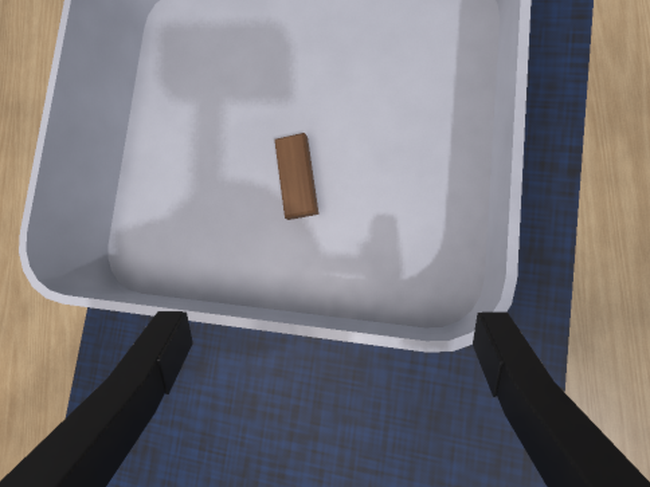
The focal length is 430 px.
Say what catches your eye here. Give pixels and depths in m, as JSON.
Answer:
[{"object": "bin", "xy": [271, 55], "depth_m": 0.276}, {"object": "block", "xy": [296, 176], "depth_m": 0.253}]

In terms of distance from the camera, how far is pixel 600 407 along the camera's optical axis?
8.62 inches

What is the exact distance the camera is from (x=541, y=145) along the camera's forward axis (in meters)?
0.237

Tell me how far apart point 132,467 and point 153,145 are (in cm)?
20.5

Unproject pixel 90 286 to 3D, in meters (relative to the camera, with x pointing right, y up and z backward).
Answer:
(-0.136, -0.024, -0.253)

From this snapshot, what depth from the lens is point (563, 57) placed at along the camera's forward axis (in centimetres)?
23.9

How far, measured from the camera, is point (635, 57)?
9.07 inches

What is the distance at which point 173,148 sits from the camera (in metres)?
0.285

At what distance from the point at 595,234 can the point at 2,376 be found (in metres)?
0.384

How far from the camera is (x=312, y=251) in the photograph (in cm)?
25.7

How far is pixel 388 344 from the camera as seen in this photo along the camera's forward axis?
0.183 m

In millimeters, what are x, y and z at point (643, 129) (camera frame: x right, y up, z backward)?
(174, 63, -226)

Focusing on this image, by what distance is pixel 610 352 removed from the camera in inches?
8.67
